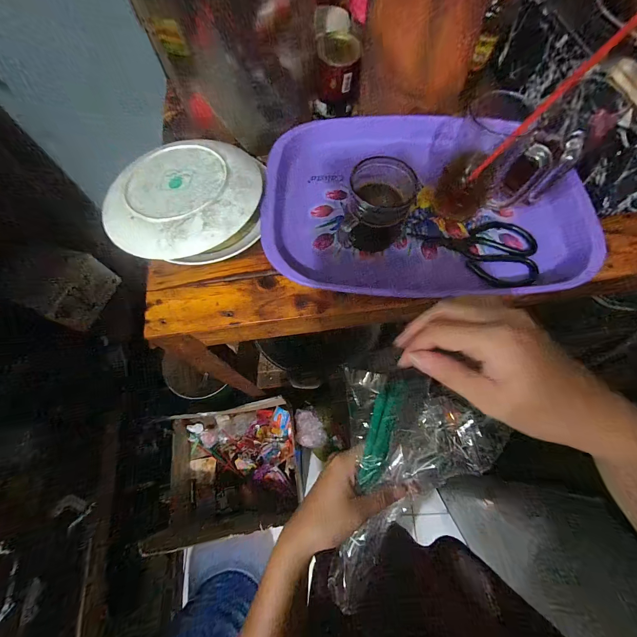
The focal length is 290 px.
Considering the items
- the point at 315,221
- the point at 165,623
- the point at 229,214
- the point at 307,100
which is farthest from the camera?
the point at 165,623

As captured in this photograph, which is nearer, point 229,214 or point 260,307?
point 229,214

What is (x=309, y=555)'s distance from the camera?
0.268 meters

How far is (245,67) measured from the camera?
37.8 centimetres

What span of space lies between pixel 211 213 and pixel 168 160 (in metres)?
0.107

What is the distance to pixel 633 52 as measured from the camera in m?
0.357

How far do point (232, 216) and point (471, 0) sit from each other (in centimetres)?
40.6

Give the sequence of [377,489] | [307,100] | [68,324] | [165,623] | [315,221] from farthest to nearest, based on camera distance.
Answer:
[165,623] > [68,324] > [307,100] > [315,221] > [377,489]

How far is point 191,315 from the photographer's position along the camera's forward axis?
347 millimetres

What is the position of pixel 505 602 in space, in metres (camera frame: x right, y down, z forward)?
(0.204, 0.310, 0.318)

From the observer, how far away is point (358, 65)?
15.97 inches

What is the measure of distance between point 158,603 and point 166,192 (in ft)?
3.831

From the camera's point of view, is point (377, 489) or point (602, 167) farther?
point (602, 167)

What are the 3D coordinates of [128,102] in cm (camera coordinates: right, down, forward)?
(-45.5, -51.8, 67.6)

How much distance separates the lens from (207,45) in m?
0.345

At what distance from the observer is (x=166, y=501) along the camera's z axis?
957 mm

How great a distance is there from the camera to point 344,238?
383mm

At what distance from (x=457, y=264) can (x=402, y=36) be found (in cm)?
30.9

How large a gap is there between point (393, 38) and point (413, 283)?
327 millimetres

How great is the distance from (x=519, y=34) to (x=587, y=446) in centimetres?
61.5

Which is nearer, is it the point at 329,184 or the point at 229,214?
the point at 229,214

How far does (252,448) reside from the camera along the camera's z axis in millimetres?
1051

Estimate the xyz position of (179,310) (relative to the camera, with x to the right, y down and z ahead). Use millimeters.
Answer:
(-172, -10, 350)
